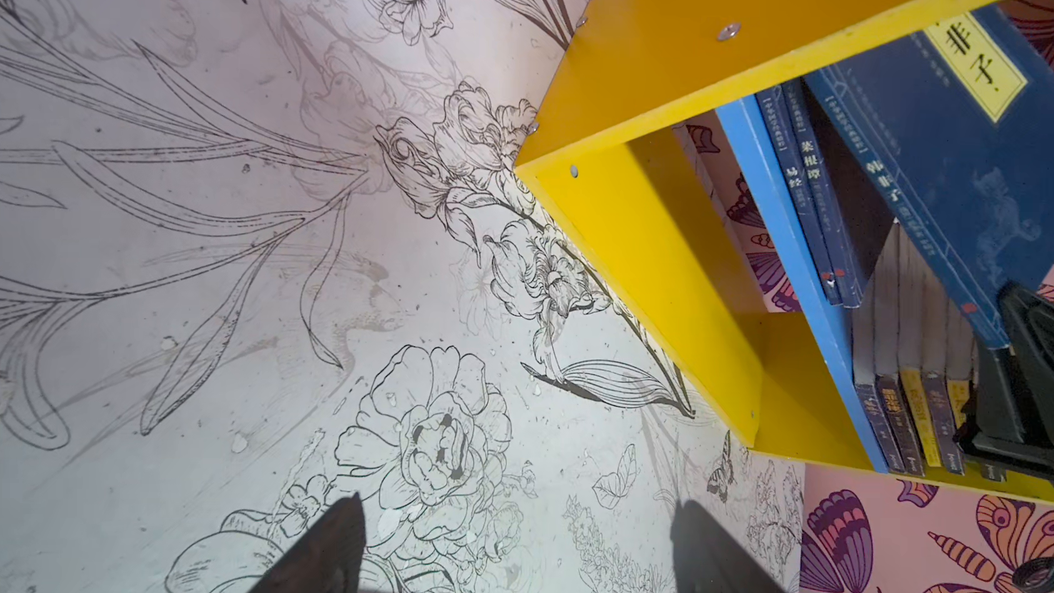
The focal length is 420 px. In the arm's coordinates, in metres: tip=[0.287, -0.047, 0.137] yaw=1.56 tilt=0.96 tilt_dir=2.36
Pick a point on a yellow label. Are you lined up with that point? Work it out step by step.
Yellow label: at (971, 51)
Spot straight below the gripper: (300, 447)
Gap right in the picture: about 0.248 m
Gap up in the picture: about 0.187 m
Picture right, in the arm's axes = (cos(yaw), sin(yaw)) = (cos(1.56), sin(1.56)) = (0.011, 1.000)
Picture up, in the arm's axes = (-sin(yaw), cos(yaw)) = (-1.000, 0.011)
Move = gap right * picture right + gap up * picture up = 0.248 * (0.011, 1.000) + 0.187 * (-1.000, 0.011) = (-0.184, 0.250) m
Target = tip + move = (0.287, -0.047) + (-0.184, 0.250) = (0.103, 0.203) m
Distance to move = sqrt((-0.184)^2 + 0.250^2) = 0.310 m
Lined up (within 0.02 m)? 0.310 >= 0.02, so no
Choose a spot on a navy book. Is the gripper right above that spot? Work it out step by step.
Navy book: at (988, 161)
Spot straight below the gripper: (300, 447)
Gap right in the picture: about 0.262 m
Gap up in the picture: about 0.133 m
Picture right, in the arm's axes = (cos(yaw), sin(yaw)) = (cos(1.56), sin(1.56)) = (0.011, 1.000)
Picture up, in the arm's axes = (-sin(yaw), cos(yaw)) = (-1.000, 0.011)
Move = gap right * picture right + gap up * picture up = 0.262 * (0.011, 1.000) + 0.133 * (-1.000, 0.011) = (-0.130, 0.263) m
Target = tip + move = (0.287, -0.047) + (-0.130, 0.263) = (0.157, 0.216) m
Distance to move = sqrt((-0.130)^2 + 0.263^2) = 0.293 m
Lined up (within 0.02 m)? 0.293 >= 0.02, so no
